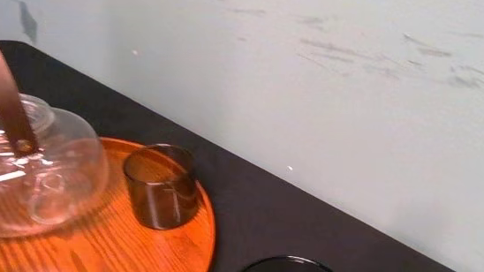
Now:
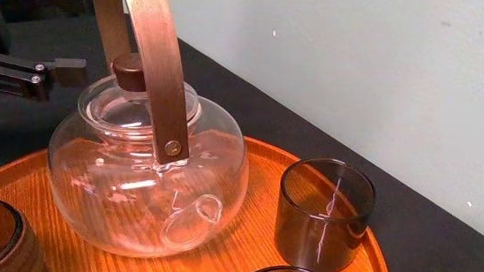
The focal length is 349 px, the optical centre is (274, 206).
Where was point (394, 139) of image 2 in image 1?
[235, 128]
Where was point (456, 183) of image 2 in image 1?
[279, 154]
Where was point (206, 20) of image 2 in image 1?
[79, 43]
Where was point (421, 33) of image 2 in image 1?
[231, 46]
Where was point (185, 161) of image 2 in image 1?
[40, 154]
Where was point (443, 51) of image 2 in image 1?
[247, 58]
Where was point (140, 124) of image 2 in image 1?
[1, 132]
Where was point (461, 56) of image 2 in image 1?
[257, 61]
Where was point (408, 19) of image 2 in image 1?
[221, 37]
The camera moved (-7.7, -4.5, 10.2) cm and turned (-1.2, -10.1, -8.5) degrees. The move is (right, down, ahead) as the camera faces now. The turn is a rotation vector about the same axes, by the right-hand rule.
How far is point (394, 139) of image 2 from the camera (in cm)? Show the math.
In image 1: (235, 128)
Lens distortion: small
With the camera's turn undone = (235, 128) rotated by (1.2, 10.1, 8.5) degrees = (309, 120)
Disparity in x = 309 - 394 = -85 px
Pixels from centre = 309 - 274 = 35 px
Depth = (focal length · move right - pixels from centre · move ahead) / disparity = (349 · (-7.7) - 35 · 10.2) / (-85) = (-2687.3 - 357) / (-85) = -3044.3 / (-85) = 35.8 cm
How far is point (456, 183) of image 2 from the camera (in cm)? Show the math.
In image 1: (279, 154)
Lens distortion: small
With the camera's turn undone = (279, 154) rotated by (1.2, 10.1, 8.5) degrees = (350, 151)
Disparity in x = 350 - 456 = -106 px
Pixels from centre = 350 - 274 = 76 px
Depth = (focal length · move right - pixels from centre · move ahead) / disparity = (349 · (-7.7) - 76 · 10.2) / (-106) = (-2687.3 - 775.2) / (-106) = -3462.5 / (-106) = 32.7 cm
